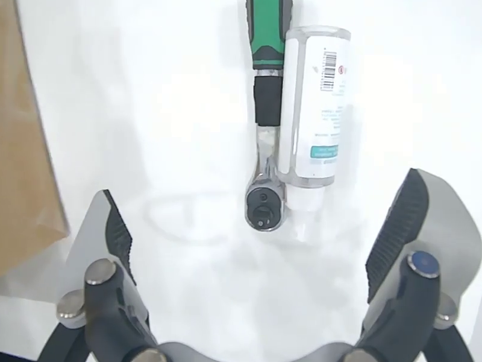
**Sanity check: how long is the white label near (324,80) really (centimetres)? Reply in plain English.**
Along its longest axis, the white label near (324,80) measures 8.4 centimetres.

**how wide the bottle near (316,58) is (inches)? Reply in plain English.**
A gripper closing on the bottle near (316,58) needs an opening of about 1.5 inches.

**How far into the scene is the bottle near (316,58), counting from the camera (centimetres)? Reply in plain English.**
The camera sees the bottle near (316,58) at a depth of 16.0 centimetres.

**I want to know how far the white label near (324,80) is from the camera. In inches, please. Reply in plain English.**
From where the picture was taken, the white label near (324,80) is about 6.5 inches away.

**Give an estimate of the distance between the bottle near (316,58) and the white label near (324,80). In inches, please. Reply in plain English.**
The Euclidean distance from the bottle near (316,58) to the white label near (324,80) measures 0.5 inches.

